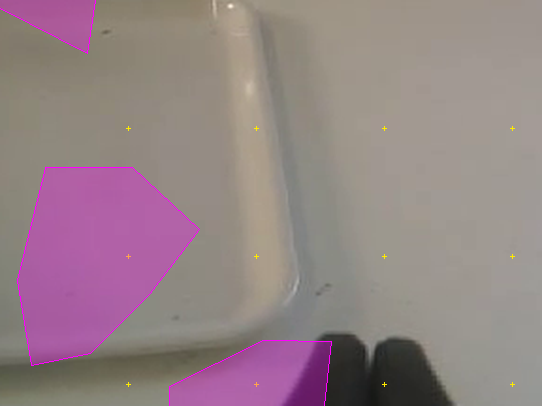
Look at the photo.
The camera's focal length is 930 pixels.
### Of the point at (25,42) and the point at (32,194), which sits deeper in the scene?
the point at (25,42)

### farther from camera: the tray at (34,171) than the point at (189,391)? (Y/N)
Y

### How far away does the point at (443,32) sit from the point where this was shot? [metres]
0.533 metres

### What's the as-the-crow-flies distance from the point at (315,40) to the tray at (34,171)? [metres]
0.180 metres

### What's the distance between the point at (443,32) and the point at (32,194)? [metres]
0.253 metres

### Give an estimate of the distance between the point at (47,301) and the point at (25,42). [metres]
0.202 metres

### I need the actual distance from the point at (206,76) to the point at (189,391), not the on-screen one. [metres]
0.206 metres

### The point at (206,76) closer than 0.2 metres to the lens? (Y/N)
N

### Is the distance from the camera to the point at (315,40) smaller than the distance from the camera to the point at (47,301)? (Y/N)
N

